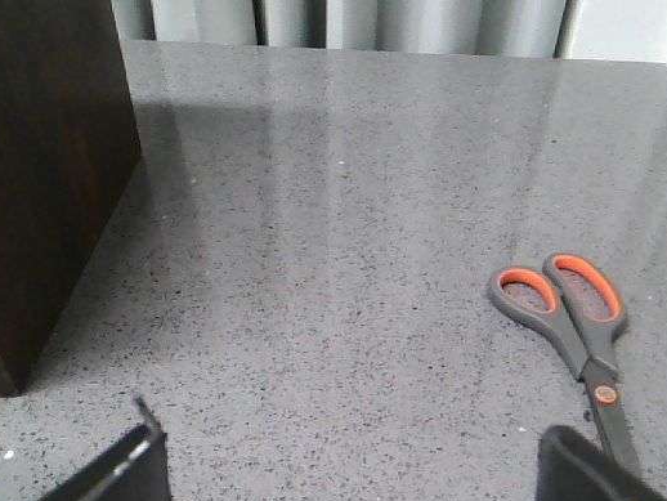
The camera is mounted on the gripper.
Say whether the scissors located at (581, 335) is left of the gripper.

no

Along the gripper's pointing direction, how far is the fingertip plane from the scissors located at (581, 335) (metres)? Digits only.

0.235

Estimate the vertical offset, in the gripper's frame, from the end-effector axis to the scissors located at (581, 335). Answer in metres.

down by 0.079

